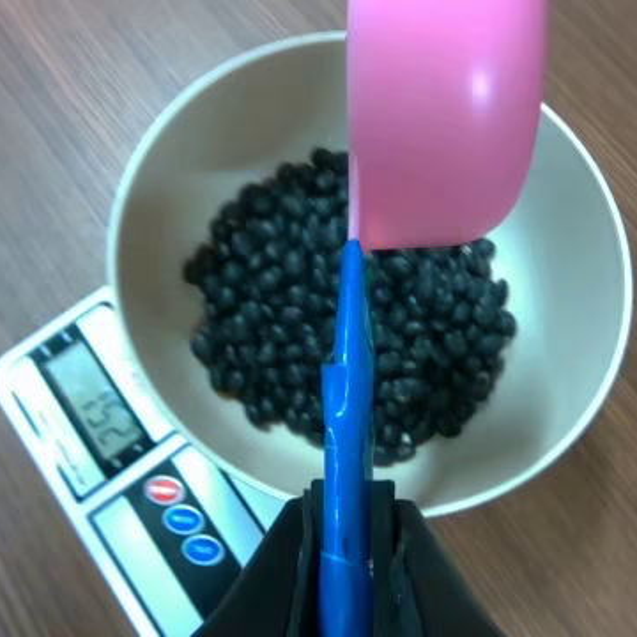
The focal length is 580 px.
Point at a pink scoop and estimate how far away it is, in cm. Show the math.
Pixel: (443, 53)
Edge pixels: (349, 124), (537, 124)
Span in the image = 537 − 349 = 188 px
Actual span ≈ 3.6 cm
Depth = focal length × actual span ÷ span in the image = 580 × 3.6 ÷ 188 = 11.1 cm
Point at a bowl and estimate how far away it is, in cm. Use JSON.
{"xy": [246, 121], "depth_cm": 21.9}
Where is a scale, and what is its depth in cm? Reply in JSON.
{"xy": [168, 519], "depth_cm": 23.2}
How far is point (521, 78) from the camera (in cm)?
10.4
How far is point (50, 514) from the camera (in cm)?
24.6
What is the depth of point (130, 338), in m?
0.168
